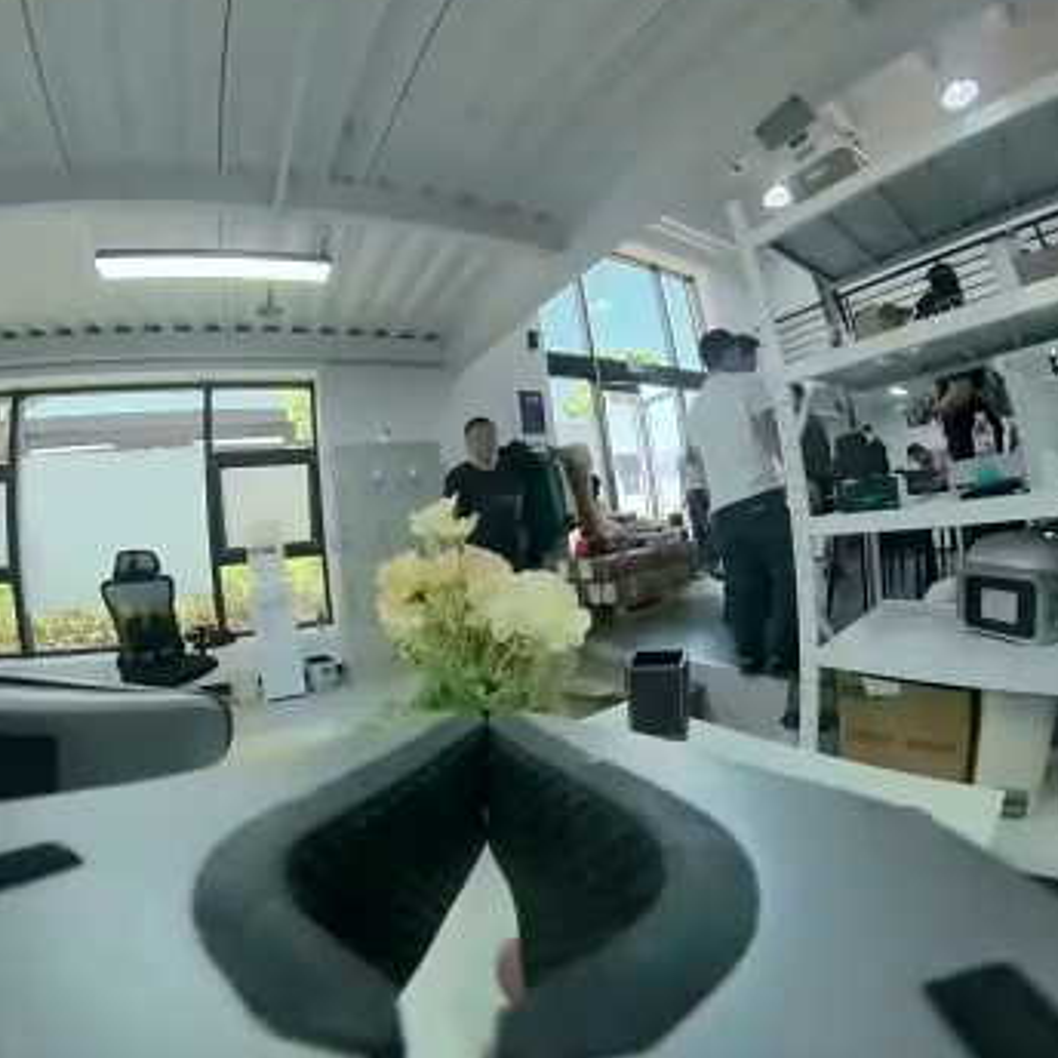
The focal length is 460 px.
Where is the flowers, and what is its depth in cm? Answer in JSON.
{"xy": [478, 607], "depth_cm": 27.1}
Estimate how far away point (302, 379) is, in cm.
381.2
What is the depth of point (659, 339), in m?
5.837
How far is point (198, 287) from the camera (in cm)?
265.5
